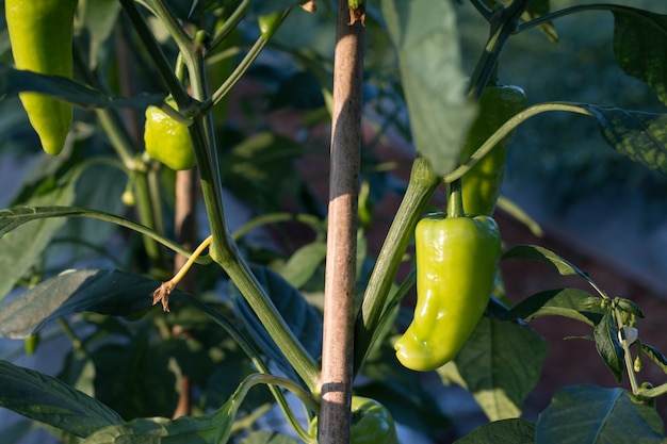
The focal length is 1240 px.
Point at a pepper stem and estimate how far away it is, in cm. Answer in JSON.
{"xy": [455, 200], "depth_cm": 72.2}
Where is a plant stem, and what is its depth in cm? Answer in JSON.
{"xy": [225, 240], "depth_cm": 75.1}
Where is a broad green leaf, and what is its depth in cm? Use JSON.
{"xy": [289, 312], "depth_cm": 92.0}
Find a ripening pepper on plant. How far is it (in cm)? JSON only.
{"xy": [450, 284], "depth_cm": 72.0}
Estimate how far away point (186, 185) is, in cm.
122.4
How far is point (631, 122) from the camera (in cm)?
70.7
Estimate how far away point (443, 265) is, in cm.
71.7
